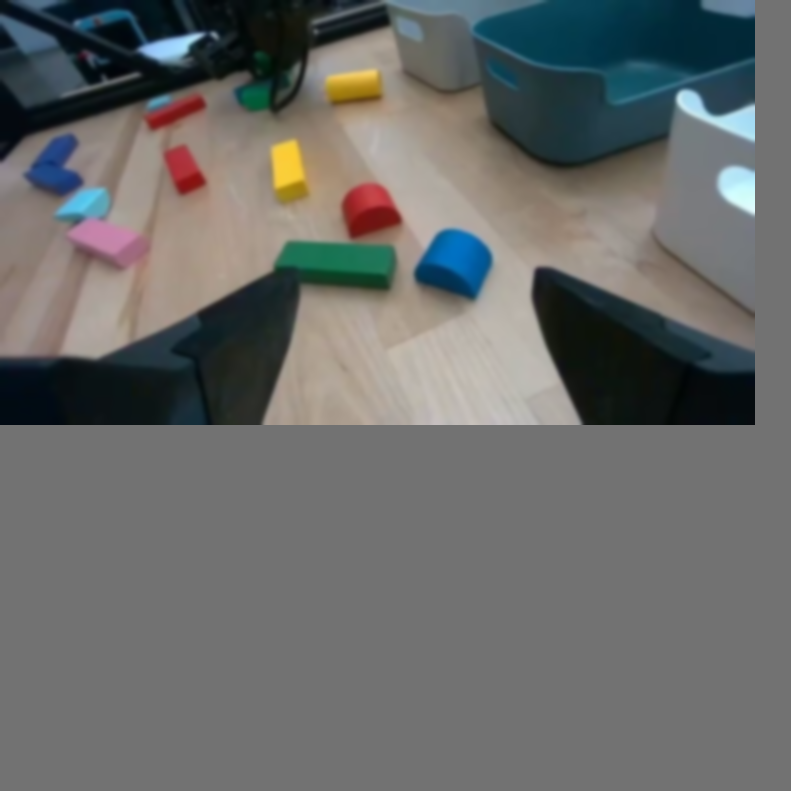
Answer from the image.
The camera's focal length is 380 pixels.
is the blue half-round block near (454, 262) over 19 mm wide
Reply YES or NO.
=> YES.
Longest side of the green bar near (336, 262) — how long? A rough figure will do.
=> around 76 mm
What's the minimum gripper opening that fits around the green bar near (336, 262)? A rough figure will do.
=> Probably around 26 mm.
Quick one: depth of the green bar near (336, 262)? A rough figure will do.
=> 230 mm.
